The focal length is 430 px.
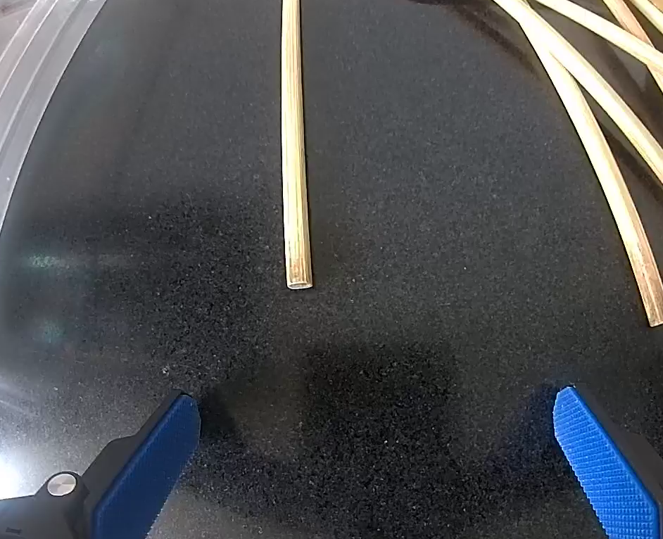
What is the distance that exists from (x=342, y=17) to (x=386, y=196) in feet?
0.262

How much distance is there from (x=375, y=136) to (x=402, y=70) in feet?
0.098

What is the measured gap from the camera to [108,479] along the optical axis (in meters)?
0.064

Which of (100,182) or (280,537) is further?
(100,182)

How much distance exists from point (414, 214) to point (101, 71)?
14.7 centimetres

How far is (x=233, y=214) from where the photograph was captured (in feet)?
0.424

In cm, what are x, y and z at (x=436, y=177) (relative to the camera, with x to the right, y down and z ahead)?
(3.2, -2.8, 12.7)

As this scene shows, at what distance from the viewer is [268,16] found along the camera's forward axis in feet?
0.501

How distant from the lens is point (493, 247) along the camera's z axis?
11.8 cm

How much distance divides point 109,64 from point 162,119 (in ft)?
0.170

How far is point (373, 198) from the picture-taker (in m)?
0.127

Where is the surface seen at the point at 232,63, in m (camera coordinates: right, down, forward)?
(-0.038, -0.076, 0.146)

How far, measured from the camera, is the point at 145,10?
0.540 ft

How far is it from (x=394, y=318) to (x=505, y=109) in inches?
3.13

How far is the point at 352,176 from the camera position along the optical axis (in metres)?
0.129

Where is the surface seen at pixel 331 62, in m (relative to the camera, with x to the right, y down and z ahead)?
(-0.001, -0.073, 0.142)

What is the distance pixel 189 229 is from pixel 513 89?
0.384 feet

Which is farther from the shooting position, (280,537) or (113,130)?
(113,130)

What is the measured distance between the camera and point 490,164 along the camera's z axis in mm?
126

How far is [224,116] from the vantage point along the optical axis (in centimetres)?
14.0
